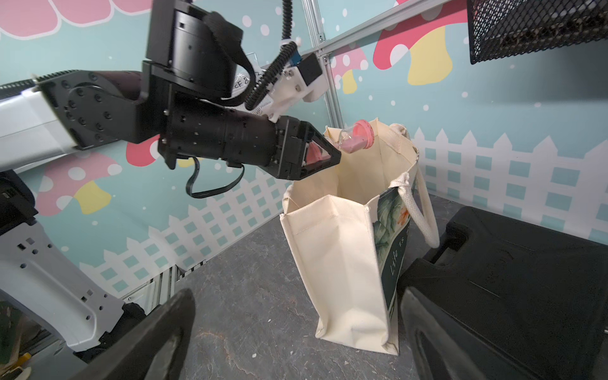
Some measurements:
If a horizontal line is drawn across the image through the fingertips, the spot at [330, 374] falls below it.
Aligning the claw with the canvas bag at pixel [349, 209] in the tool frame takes 6 cm to the right and 4 cm down.
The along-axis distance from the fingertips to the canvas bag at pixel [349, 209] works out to 14 cm.
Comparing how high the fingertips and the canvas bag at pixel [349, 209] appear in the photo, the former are lower.
